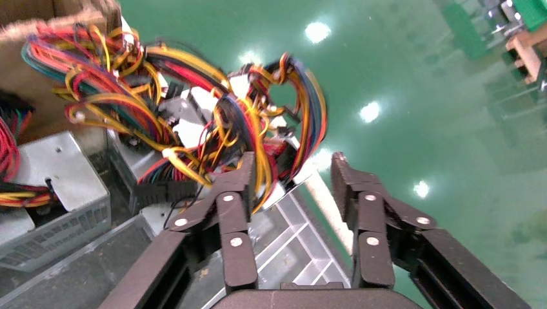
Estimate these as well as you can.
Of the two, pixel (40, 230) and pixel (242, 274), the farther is pixel (40, 230).
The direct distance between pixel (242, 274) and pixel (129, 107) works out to 16.6 centimetres.
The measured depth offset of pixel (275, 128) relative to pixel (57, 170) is 9.9 centimetres.
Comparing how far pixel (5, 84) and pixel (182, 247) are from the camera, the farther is pixel (5, 84).
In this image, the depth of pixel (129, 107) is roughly 19.8 centimetres.
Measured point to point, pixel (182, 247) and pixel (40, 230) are 18.1 centimetres apart.
